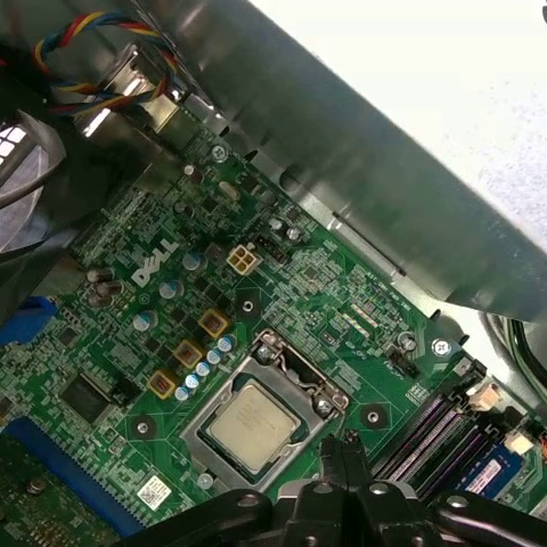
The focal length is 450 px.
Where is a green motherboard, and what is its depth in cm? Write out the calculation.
Location: (219, 262)
Edges: (112, 494), (330, 232)
Span in the image = sqrt((330 - 112)^2 + (494 - 232)^2) = 341 px
Actual span: about 15.9 cm
Depth = focal length * actual span / span in the image = 450 * 15.9 / 341 = 21.0 cm
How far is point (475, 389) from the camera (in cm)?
19.2
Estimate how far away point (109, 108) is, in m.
0.17
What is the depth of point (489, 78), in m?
0.06
